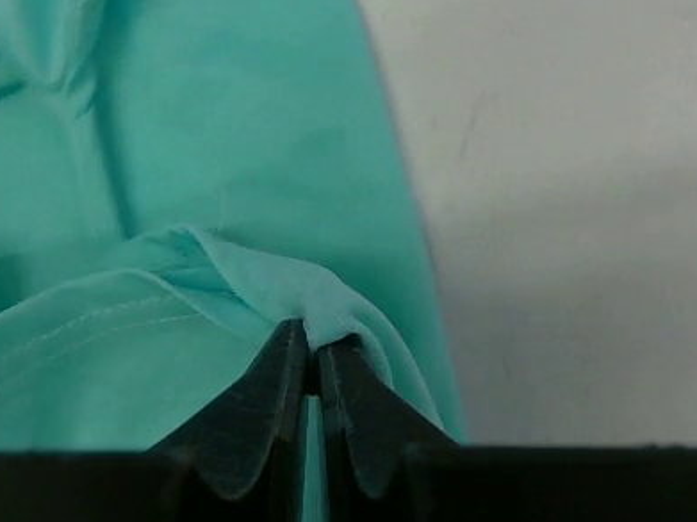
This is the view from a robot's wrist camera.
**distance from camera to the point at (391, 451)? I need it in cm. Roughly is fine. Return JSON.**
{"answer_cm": 8}

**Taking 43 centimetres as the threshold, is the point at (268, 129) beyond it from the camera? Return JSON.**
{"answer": false}

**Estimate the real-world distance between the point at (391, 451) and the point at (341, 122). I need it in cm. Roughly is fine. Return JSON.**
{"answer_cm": 14}

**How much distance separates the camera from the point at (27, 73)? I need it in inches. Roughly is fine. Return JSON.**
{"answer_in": 8}

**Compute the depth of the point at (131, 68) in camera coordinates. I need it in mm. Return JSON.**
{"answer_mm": 203}

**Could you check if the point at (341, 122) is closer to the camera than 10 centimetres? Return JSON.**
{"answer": false}

